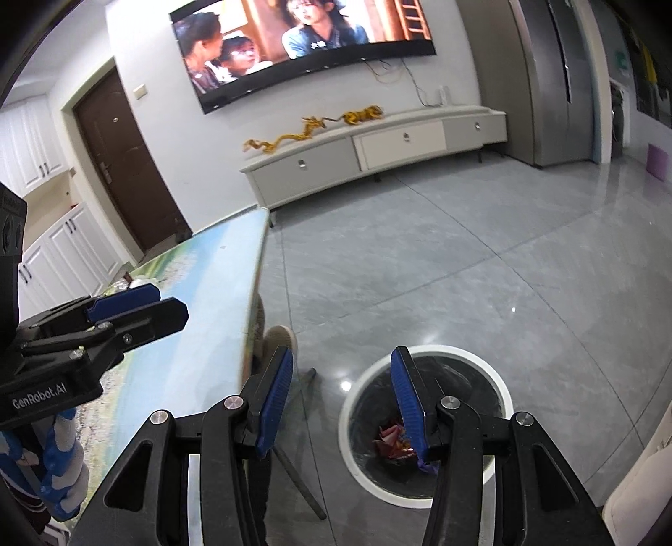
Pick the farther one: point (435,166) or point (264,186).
Point (435,166)
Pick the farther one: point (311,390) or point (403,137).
Point (403,137)
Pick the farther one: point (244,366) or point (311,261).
Point (311,261)
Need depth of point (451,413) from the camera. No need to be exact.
3 inches
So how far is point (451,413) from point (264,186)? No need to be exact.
58 inches
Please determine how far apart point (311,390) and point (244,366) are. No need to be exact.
20 inches
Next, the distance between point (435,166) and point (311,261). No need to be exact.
45 inches
